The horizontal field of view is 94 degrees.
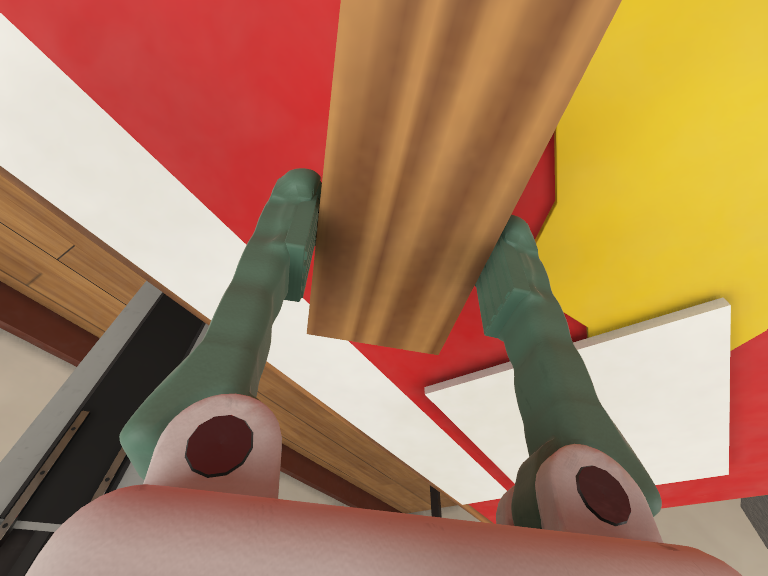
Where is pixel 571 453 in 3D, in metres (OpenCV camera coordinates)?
(0.035, 0.031, 0.066)

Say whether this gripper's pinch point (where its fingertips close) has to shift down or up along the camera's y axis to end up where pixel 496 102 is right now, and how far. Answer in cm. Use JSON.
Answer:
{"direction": "up", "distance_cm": 2.6}

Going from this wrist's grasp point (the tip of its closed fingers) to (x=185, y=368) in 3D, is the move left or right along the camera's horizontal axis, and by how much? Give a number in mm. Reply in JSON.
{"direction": "left", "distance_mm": 43}

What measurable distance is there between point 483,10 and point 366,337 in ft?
0.38

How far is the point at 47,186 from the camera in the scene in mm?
228

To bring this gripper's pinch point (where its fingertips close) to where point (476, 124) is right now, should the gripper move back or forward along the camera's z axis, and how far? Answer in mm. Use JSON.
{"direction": "back", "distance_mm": 38}

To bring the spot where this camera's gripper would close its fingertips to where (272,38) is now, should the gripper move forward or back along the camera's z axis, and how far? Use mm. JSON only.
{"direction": "forward", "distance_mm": 38}

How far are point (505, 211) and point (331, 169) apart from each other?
2.19 inches

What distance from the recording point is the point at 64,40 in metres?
0.17

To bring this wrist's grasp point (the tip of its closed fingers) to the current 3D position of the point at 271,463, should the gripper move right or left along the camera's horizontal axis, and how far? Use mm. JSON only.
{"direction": "left", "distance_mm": 24}

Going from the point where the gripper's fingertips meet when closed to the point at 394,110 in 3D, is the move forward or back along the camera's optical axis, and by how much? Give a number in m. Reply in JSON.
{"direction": "back", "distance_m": 0.040}

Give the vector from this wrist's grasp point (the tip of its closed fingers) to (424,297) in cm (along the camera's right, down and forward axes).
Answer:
(0.9, 2.5, 0.5)

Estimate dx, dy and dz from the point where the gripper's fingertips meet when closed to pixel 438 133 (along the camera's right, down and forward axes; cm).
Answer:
(0.8, -2.0, -3.6)

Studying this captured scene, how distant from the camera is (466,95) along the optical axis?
0.299ft

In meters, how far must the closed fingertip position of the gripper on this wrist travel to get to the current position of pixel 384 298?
0.03

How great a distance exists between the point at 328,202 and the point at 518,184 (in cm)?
5.8

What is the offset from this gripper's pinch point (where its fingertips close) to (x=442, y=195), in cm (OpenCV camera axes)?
(1.1, -0.7, -2.4)

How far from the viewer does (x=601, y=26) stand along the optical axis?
81mm

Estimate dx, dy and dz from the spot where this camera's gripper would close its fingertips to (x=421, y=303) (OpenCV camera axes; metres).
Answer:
(0.008, 0.028, 0.007)

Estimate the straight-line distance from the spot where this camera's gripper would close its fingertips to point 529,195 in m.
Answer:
0.13
